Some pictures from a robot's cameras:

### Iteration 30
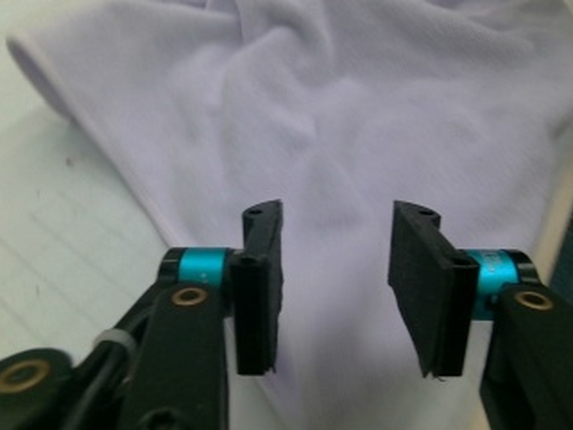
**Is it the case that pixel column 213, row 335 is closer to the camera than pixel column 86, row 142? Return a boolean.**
True

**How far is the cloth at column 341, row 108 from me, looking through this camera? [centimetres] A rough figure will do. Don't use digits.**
Twenty-five centimetres.

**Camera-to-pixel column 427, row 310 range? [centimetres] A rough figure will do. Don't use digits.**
Eight centimetres.

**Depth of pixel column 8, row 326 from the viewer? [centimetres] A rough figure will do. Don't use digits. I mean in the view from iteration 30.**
Nineteen centimetres.


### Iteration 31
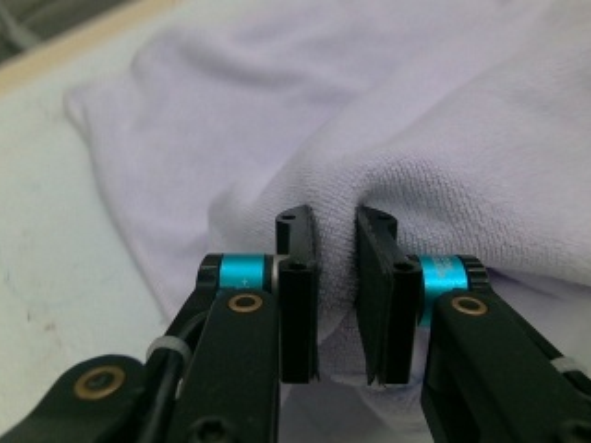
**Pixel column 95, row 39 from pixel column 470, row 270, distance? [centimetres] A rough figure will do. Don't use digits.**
Thirty-seven centimetres.

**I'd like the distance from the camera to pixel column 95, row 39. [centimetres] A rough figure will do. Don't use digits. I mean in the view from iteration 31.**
Thirty-four centimetres.

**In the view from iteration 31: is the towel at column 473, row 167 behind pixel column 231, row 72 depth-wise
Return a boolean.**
False

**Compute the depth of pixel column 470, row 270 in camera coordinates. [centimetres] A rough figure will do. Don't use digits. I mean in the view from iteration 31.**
Eight centimetres.

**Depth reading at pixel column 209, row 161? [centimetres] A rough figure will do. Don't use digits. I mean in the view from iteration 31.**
Twenty-five centimetres.

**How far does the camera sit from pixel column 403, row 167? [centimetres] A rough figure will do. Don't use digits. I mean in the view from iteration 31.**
Eleven centimetres.

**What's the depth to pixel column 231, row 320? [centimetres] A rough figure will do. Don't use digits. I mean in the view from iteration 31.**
Seven centimetres.

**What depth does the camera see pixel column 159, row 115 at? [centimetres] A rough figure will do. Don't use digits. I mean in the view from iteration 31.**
Twenty-seven centimetres.

